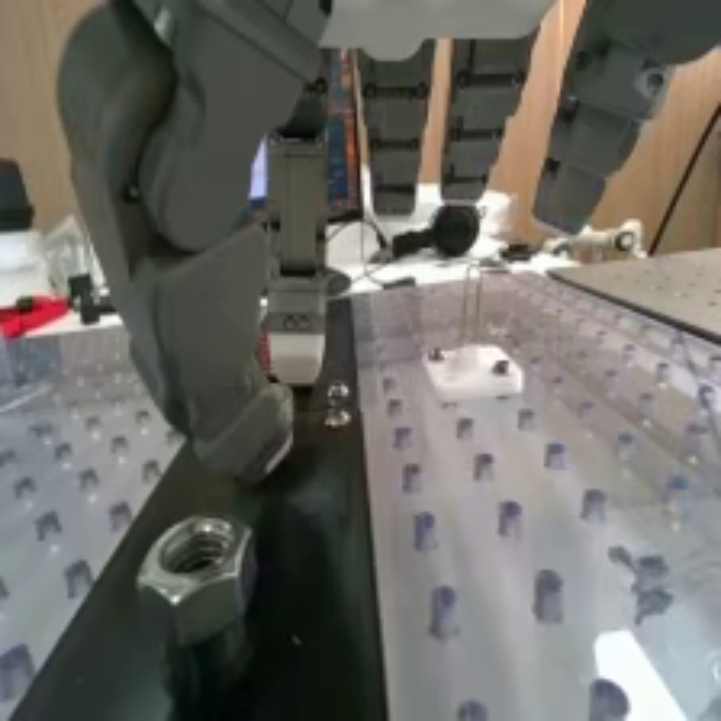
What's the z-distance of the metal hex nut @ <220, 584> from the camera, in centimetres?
7.8 centimetres
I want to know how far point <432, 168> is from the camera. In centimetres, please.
240.8 centimetres
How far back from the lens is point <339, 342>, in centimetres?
25.8 centimetres
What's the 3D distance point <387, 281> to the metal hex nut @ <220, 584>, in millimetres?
756 millimetres
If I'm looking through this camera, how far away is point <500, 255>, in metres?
0.924 metres
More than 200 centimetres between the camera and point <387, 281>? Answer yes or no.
no
